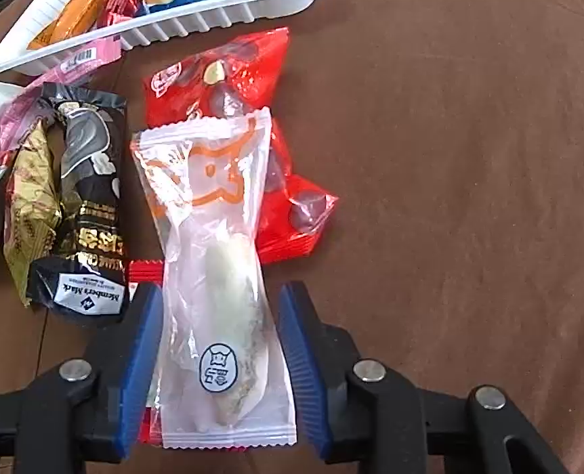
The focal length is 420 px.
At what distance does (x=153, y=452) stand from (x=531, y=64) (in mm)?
242

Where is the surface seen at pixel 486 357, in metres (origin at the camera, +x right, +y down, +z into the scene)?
(0.066, 0.041, 0.125)

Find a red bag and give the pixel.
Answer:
(236, 83)

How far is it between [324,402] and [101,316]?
9.0 cm

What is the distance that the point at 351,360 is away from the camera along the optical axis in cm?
8.5

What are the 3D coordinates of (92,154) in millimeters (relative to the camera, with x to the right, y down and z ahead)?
(-85, -35, 160)

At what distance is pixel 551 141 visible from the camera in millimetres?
156

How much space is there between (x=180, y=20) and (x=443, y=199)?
18.6 centimetres

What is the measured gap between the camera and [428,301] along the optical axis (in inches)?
5.44

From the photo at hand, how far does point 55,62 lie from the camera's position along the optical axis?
0.239m

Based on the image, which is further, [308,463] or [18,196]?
[18,196]

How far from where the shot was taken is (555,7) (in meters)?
0.194

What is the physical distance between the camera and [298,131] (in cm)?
18.5

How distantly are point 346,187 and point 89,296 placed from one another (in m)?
0.106

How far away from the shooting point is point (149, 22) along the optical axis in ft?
0.698

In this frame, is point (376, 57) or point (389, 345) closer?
point (389, 345)

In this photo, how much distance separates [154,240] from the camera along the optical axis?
0.552ft

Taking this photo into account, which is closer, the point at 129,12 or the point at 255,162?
the point at 255,162
